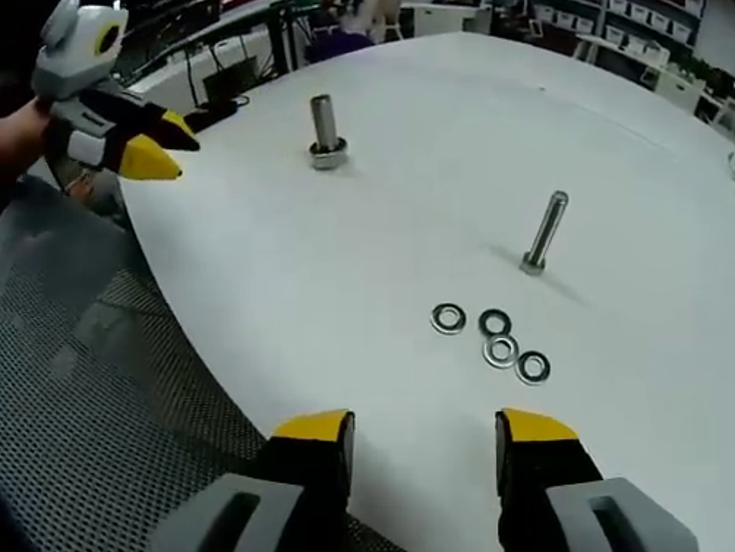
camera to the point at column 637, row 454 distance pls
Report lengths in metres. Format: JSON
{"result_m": 0.098}
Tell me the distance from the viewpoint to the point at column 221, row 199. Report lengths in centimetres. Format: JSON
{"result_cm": 27.7}
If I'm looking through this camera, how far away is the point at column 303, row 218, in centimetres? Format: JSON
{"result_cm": 24.0}
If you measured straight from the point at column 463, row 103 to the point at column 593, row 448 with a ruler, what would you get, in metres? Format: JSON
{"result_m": 0.415}
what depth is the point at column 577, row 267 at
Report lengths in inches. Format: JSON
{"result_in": 7.1}
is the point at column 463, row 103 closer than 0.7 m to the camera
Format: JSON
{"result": true}
